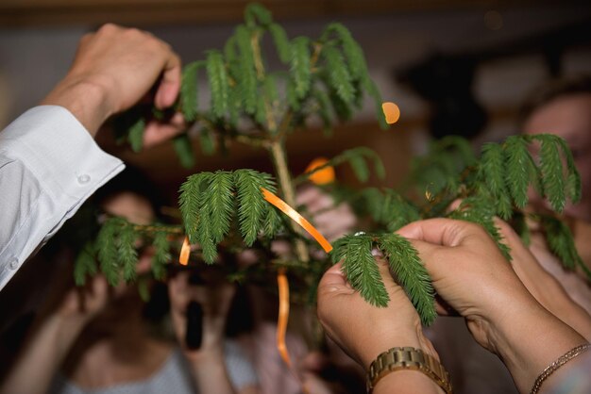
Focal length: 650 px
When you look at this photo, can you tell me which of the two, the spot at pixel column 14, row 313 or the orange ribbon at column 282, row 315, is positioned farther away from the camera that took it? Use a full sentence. Seen from the camera, of the spot at pixel column 14, row 313 and the orange ribbon at column 282, row 315 the further one is the spot at pixel column 14, row 313.
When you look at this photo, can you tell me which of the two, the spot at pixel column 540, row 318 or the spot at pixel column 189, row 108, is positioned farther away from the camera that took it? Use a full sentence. Seen from the camera, of the spot at pixel column 540, row 318 and the spot at pixel column 189, row 108 the further one is the spot at pixel column 189, row 108.
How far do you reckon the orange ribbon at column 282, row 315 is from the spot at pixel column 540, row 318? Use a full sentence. A straight line from the orange ribbon at column 282, row 315 to the spot at pixel column 540, row 318 would be 0.268 m long.
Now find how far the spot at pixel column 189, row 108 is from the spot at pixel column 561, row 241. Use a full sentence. The distance from the spot at pixel column 561, row 241 to the spot at pixel column 189, row 108 is 0.411 m.
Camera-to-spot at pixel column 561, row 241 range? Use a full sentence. From where the picture was taken, the spot at pixel column 561, row 241 is about 0.671 m away.
